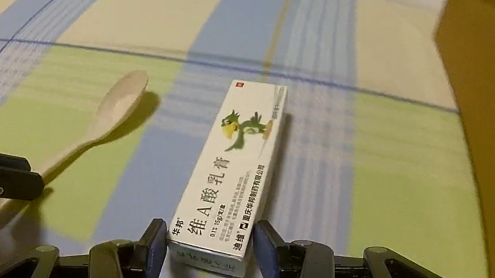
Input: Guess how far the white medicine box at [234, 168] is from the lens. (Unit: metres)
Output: About 0.161 metres.
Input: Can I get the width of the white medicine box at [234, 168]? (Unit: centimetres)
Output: About 3.6 centimetres.
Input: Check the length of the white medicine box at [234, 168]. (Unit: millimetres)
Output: around 109 millimetres
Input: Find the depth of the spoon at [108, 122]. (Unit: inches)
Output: Somewhere near 9.6 inches.
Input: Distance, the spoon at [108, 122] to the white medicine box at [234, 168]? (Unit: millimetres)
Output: The distance is about 123 millimetres.
